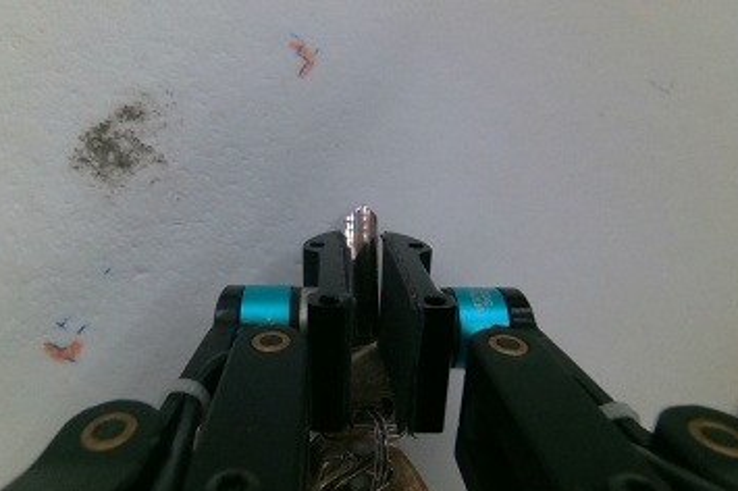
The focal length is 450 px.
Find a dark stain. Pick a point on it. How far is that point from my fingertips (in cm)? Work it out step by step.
Where the fingertips would meet: pixel (358, 279), depth ≈ 11.4 cm
Dark stain: pixel (113, 152), depth ≈ 11.9 cm
Forward = object depth − fingertip depth = 11.9 − 11.4 = 0.5 cm
Right of the fingertips ≈ -6.4 cm
Down from the fingertips ≈ -3.3 cm
Distance = √(forward² + right² + down²) = √(0.5² + (-6.4)² + (-3.3)²) = 7.2 cm
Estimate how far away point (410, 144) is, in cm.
12.3
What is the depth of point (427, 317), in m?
0.076
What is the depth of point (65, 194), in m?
0.116
